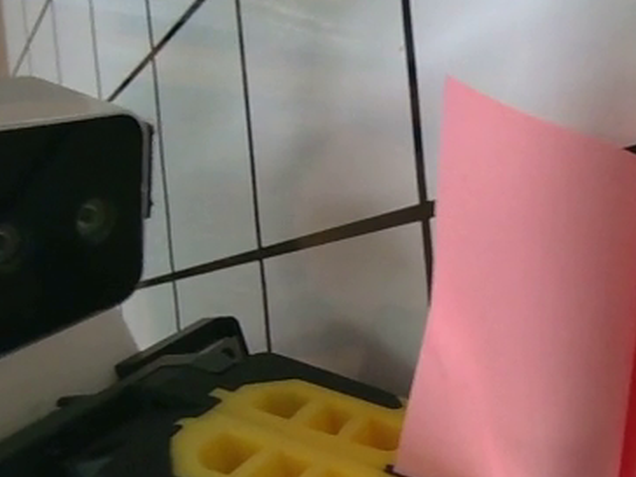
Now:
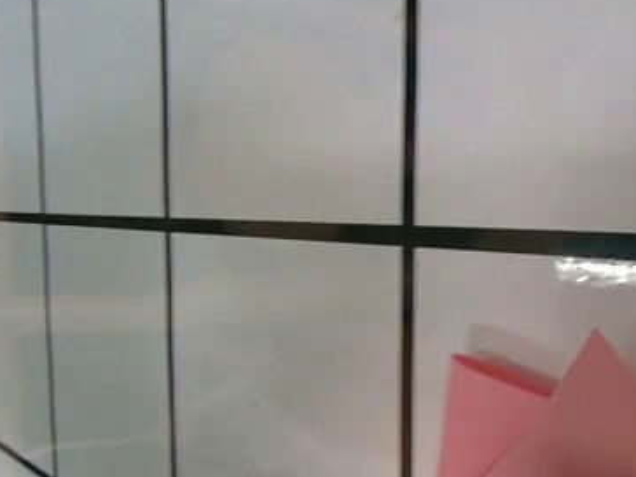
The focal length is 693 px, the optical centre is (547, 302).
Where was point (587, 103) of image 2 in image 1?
[528, 77]
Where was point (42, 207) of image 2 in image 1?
[172, 267]
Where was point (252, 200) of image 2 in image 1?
[317, 215]
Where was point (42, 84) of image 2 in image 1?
[166, 169]
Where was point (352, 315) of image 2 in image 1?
[393, 285]
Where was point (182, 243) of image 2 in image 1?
[272, 265]
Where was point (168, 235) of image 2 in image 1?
[262, 261]
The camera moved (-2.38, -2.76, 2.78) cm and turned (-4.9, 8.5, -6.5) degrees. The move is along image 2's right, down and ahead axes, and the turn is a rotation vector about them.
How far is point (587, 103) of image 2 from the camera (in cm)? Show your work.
Same point in image 1: (528, 77)
Lens distortion: small
Without the rotation = (528, 77) rotated by (4.9, -8.5, 6.5) degrees = (452, -1)
Parallax in x = 452 - 587 = -135 px
Pixels from centre = 452 - 547 = -95 px
Depth = (focal length × move right - pixels from centre × move ahead) / parallax = (693 × (-2.38) - (-95) × 2.78) / (-135) = (-1649.34 - (-264.1)) / (-135) = -1385.24 / (-135) = 10.3 cm
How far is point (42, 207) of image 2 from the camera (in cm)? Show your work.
Same point in image 1: (172, 267)
Lens distortion: too large to triangulate
Depth by eye ≈ 24.9 cm
